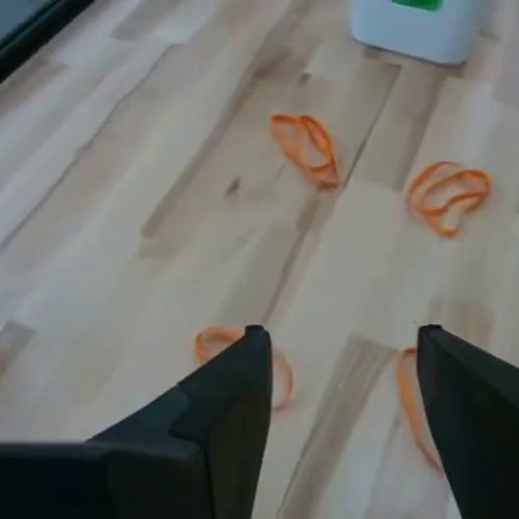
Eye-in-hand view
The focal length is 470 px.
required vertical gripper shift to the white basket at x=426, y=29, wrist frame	up: 11.3 centimeters
